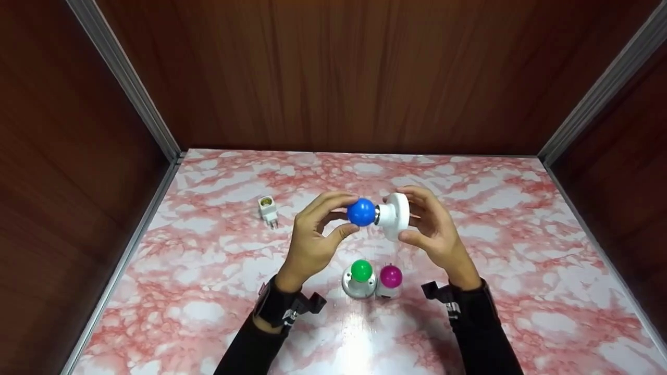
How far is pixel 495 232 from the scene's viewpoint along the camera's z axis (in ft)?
2.253

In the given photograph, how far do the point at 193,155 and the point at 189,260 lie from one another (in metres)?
0.365

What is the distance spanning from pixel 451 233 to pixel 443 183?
16.47 inches

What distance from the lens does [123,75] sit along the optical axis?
2.188 feet

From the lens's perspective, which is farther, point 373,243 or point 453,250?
point 373,243

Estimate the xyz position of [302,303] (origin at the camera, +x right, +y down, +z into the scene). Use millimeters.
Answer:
(-40, 173, 418)

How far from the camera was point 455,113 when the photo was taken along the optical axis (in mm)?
779

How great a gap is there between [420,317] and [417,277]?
85 mm

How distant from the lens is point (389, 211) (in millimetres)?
410

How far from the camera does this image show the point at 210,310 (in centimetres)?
56.9

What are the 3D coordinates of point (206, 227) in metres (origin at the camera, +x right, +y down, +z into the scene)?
(-0.308, 0.096, 0.694)

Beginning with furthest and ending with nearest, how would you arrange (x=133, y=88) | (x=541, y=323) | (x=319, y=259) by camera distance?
(x=133, y=88)
(x=541, y=323)
(x=319, y=259)

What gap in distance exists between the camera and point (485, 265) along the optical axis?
2.076 ft

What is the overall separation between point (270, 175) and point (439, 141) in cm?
52.9

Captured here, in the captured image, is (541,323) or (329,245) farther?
(541,323)

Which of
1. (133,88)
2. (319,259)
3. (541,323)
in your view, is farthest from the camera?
(133,88)

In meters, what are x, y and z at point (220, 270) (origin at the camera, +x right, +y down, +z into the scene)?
(-0.245, 0.184, 0.626)

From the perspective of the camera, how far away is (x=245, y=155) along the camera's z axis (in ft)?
2.820

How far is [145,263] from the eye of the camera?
63.7 cm

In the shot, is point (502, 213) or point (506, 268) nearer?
point (506, 268)

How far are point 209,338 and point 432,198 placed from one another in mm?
495

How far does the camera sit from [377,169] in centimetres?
82.2

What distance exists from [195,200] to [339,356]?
53.5 cm
